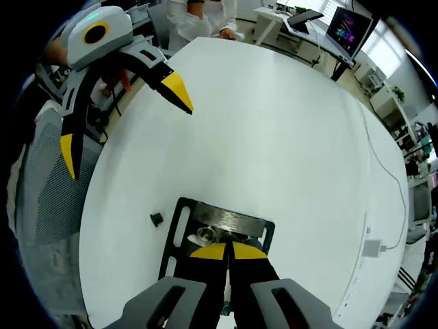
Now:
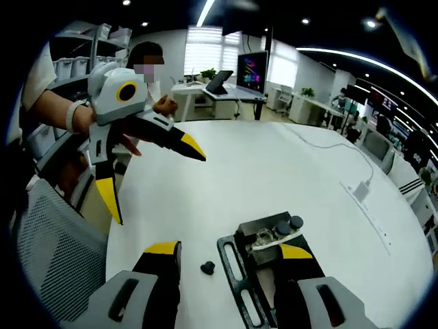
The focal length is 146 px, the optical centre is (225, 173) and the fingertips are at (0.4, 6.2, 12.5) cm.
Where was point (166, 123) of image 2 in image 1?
[153, 58]
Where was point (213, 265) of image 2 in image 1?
[160, 220]
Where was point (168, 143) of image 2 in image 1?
[151, 82]
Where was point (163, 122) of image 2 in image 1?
[151, 56]
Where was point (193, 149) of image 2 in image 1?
[176, 96]
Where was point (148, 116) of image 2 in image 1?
[135, 49]
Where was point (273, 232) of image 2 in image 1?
[214, 233]
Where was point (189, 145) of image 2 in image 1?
[172, 91]
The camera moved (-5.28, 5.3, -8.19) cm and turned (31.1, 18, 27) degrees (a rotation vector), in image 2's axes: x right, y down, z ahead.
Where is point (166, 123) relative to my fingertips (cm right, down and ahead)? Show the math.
Same point in image 1: (153, 58)
Lens distortion: too large to triangulate
Estimated depth ≈ 19.6 cm
Right of the camera ≈ -8.7 cm
Down from the camera ≈ -7.5 cm
From the fingertips = (right, down, depth) - fingertips = (-8.7, -7.5, 19.6) - (0.4, 6.2, 12.5) = (-9.1, -13.7, 7.1) cm
Between the fingers? no
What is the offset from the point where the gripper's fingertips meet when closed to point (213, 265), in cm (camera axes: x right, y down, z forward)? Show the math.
Same point in image 1: (160, 220)
Lens distortion: large, but it mostly cancels out here
Without the rotation = (160, 220) rotated by (-31.1, -18, -27) degrees = (115, 453)
Parallax in y = 453 - 265 = 188 px
Pixels from centre = 453 - 173 = 280 px
Depth = (focal length · move down - pixels from centre · move ahead) / parallax = (146 · 5.3 - 280 · (-8.19)) / 188 = (773.8 - (-2293.2)) / 188 = 3067 / 188 = 16.3 cm
Right of the camera ≈ -1.6 cm
Down from the camera ≈ 12.0 cm
From the fingertips = (right, down, depth) - fingertips = (-1.6, 12.0, 16.3) - (0.4, 6.2, 12.5) = (-2.0, 5.8, 3.8) cm
Between the fingers? no
